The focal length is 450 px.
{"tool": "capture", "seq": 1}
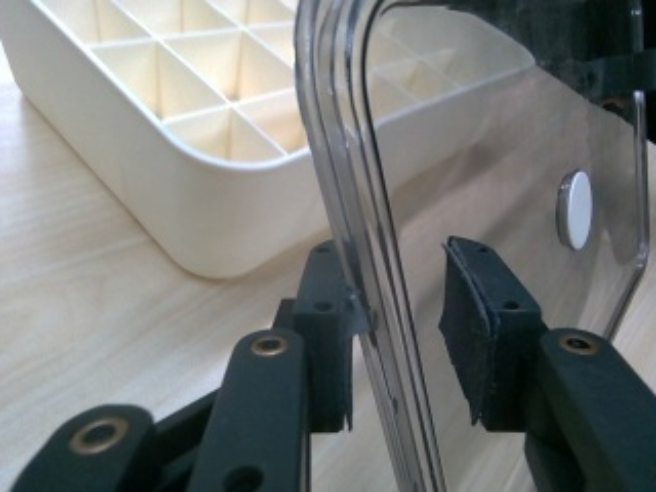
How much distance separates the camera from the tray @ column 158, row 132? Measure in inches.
6.1 inches.
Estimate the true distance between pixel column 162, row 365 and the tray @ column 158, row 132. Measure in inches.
3.6 inches.
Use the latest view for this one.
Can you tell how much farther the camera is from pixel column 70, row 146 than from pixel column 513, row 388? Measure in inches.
6.5 inches.
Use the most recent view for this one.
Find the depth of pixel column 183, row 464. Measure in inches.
2.5 inches.
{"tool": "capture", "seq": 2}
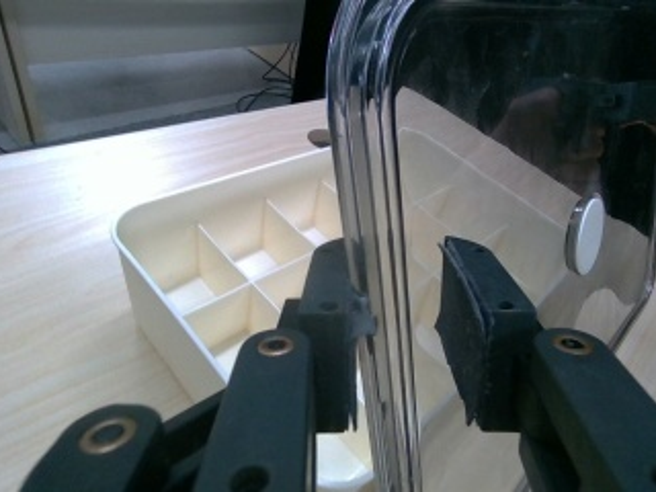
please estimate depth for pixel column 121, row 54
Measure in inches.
56.7 inches.
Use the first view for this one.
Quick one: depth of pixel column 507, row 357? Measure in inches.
2.9 inches.
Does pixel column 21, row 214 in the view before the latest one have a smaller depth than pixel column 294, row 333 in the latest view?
No.
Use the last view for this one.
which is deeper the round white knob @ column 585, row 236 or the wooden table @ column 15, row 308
The wooden table.
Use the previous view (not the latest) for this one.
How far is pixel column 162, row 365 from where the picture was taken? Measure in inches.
7.1 inches.
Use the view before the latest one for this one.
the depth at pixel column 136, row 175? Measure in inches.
7.5 inches.
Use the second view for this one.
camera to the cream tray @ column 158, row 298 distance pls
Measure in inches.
9.0 inches.
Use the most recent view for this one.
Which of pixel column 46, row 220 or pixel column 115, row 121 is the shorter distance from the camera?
Pixel column 46, row 220.
